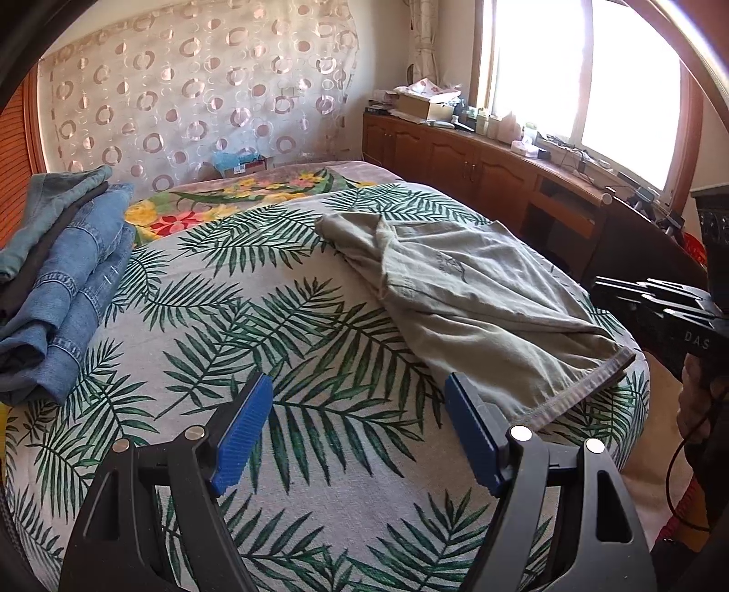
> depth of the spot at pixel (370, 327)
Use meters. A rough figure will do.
0.21 m
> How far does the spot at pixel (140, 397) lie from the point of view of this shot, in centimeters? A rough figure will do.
15 cm
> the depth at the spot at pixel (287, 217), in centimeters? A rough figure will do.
33 cm
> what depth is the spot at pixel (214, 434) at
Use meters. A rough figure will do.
0.07 m
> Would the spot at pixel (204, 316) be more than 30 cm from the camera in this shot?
no
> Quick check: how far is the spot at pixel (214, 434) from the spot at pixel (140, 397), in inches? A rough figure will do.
5 in
